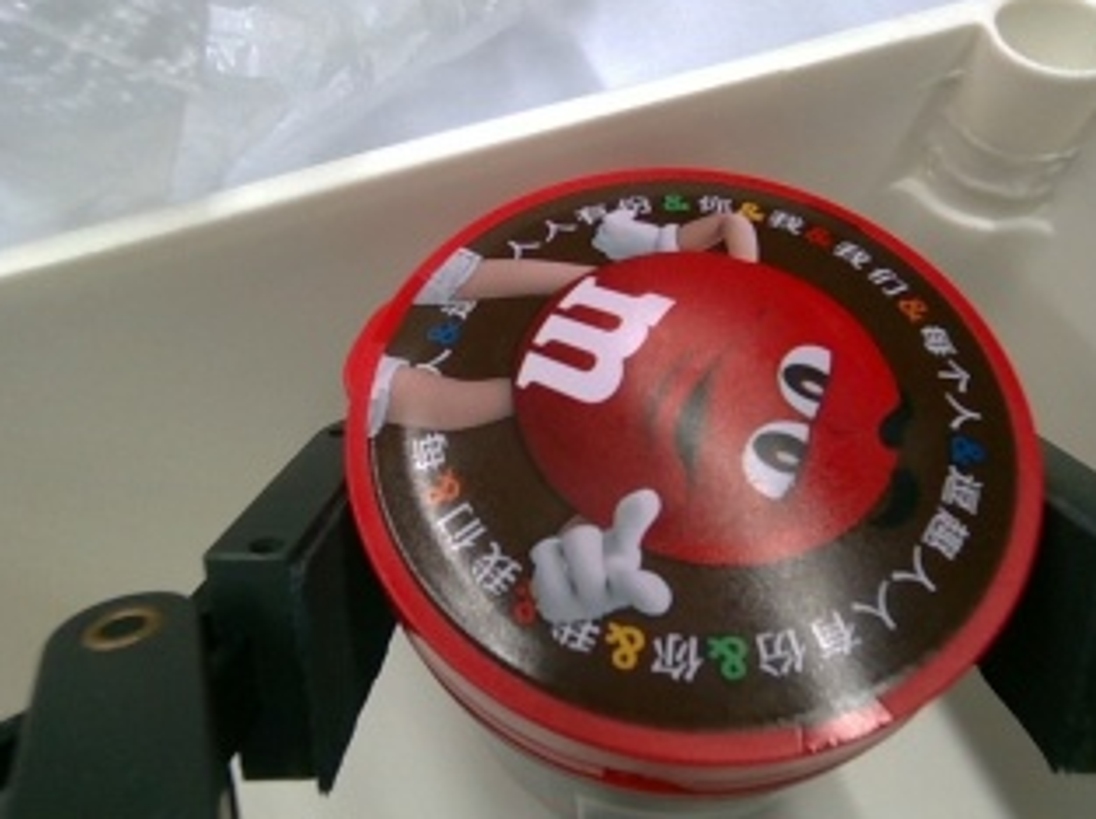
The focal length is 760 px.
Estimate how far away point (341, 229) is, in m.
0.090
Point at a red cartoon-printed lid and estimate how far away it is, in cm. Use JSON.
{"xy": [695, 484], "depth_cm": 5.8}
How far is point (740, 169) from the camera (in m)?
0.106
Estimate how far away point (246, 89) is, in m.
0.213
